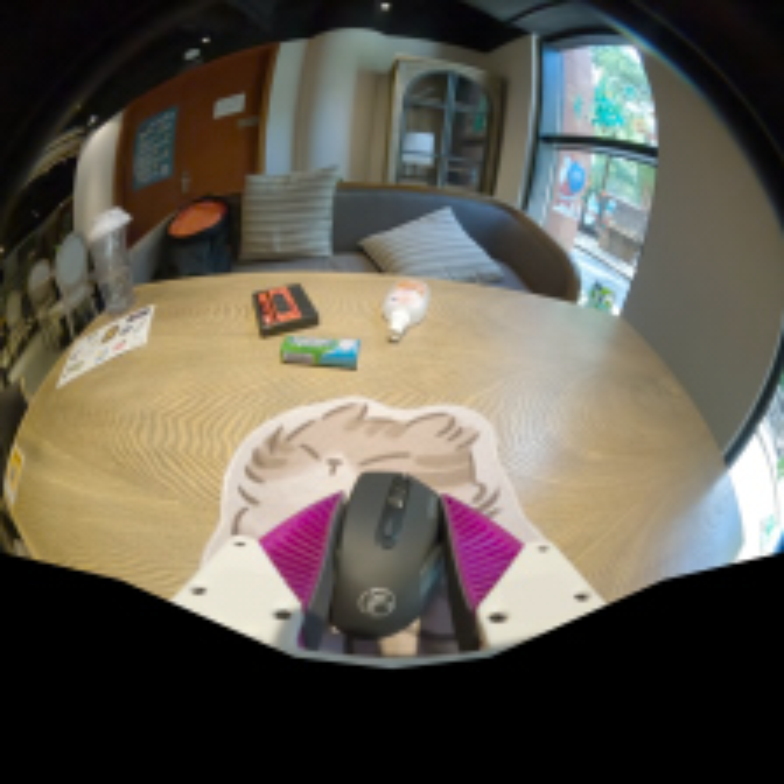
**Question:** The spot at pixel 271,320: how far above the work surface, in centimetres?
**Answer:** 1.6 cm

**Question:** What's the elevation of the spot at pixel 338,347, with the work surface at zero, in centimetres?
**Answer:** 2.1 cm

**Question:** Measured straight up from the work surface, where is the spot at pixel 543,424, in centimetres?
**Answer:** 0.0 cm

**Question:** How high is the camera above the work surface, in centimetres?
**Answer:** 20.5 cm

